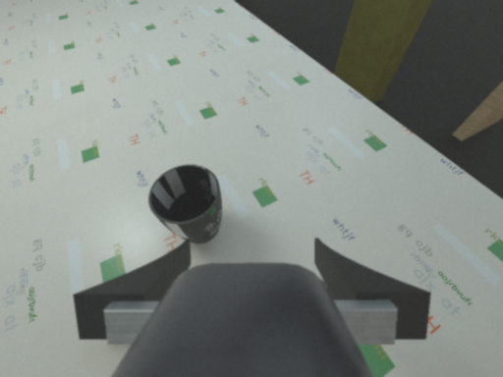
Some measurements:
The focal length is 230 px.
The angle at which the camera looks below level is 56°.
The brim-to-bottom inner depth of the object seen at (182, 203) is 7cm.
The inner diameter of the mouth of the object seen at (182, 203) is 5cm.
